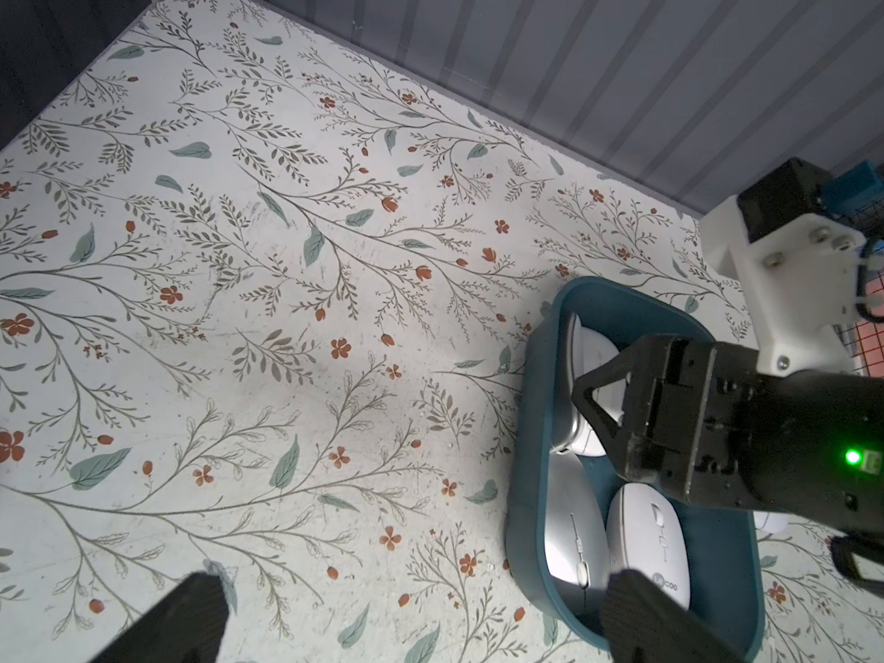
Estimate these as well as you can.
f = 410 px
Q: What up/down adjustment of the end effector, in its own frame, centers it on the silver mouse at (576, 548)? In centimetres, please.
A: down: 14.6 centimetres
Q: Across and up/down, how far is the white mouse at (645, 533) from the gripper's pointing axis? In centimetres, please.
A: right: 17.3 centimetres / down: 15.2 centimetres
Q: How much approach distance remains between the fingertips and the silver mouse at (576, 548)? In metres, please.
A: 0.132 metres
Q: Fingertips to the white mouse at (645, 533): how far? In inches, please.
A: 10.8 inches
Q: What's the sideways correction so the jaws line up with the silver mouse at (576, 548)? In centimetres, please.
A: right: 11.5 centimetres
